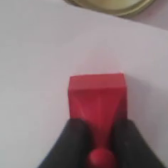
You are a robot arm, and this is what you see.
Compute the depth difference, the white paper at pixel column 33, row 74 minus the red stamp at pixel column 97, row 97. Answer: The white paper at pixel column 33, row 74 is more remote from the camera than the red stamp at pixel column 97, row 97 by 6.0 cm.
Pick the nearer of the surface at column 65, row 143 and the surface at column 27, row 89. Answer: Out of the surface at column 65, row 143 and the surface at column 27, row 89, closest to the camera is the surface at column 65, row 143.
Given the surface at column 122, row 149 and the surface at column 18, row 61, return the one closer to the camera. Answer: Of the surface at column 122, row 149 and the surface at column 18, row 61, the camera is closer to the surface at column 122, row 149.
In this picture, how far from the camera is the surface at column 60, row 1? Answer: In this image, the depth of the surface at column 60, row 1 is roughly 17.1 cm.
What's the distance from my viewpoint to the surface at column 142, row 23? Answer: From where the picture was taken, the surface at column 142, row 23 is about 16.9 cm away.
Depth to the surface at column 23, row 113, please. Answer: From the lens, the surface at column 23, row 113 is about 17.9 cm away.
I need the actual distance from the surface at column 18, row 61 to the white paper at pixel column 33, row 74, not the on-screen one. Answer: As the crow flies, the surface at column 18, row 61 to the white paper at pixel column 33, row 74 is 1.0 cm.
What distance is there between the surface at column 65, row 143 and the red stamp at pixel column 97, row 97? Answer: Between the surface at column 65, row 143 and the red stamp at pixel column 97, row 97, the distance is 2.0 cm.
